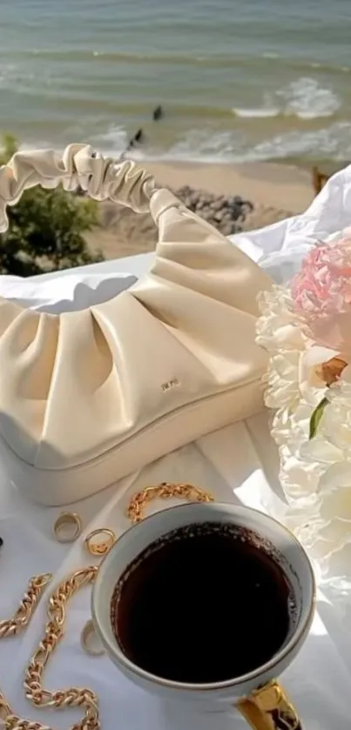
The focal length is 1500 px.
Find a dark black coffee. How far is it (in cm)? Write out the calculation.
Pixel: (204, 605)
Edge pixels: (113, 627), (287, 584)
Span in pixels = √((287 − 113)² + (627 − 584)²) = 179 px
Physical span ≈ 7.3 cm
Distance = focal length × physical span ÷ span in pixels = 1500 × 7.3 ÷ 179 = 61.2 cm
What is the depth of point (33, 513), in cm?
72.1
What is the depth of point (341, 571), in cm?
63.6
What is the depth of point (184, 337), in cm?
76.9
